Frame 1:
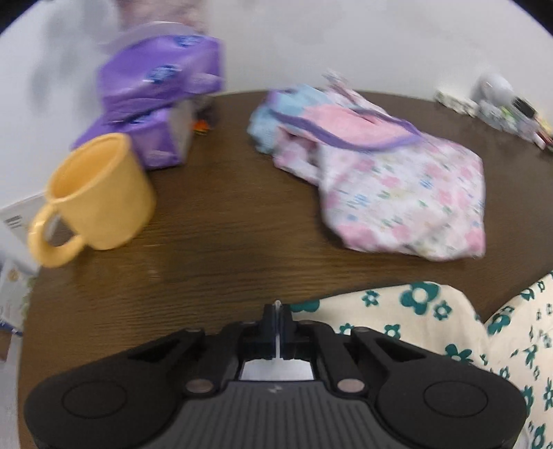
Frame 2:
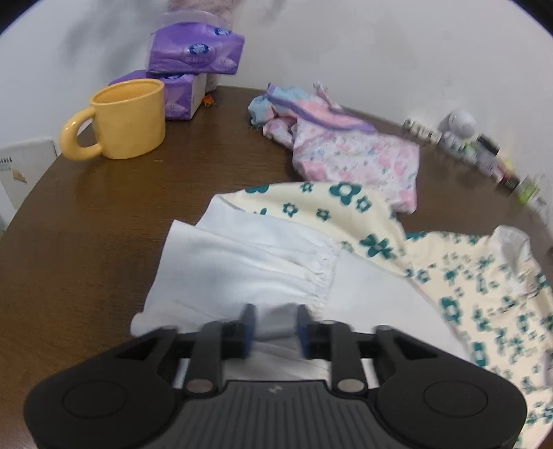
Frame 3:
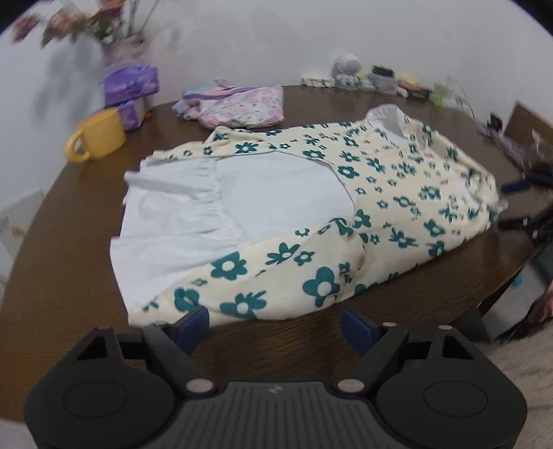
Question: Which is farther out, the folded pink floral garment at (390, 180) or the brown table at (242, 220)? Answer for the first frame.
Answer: the brown table

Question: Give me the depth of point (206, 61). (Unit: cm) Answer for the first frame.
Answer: 20.5 cm

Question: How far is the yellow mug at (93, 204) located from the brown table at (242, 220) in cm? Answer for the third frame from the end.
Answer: 13.5 cm

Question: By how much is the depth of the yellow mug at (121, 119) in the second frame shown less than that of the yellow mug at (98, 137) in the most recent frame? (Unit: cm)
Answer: 15.1 cm

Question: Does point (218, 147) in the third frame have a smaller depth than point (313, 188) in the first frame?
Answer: no

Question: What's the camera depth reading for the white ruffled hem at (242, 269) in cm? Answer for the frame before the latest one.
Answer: 18.0 cm

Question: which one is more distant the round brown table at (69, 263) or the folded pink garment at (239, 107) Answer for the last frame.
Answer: the folded pink garment

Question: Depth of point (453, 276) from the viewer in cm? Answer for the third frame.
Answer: 21.2 cm

